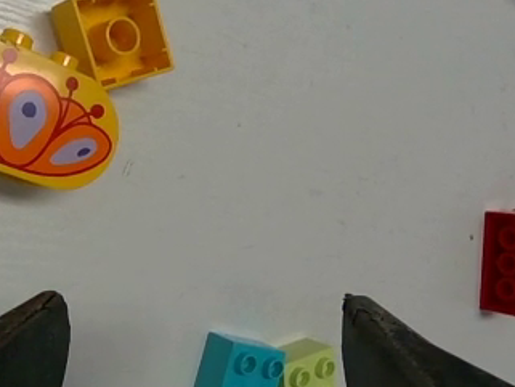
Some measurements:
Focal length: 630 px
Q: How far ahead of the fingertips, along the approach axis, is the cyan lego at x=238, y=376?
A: Roughly 1.7 inches ahead of the tips.
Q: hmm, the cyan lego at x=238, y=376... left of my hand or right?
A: Right, judging by the image.
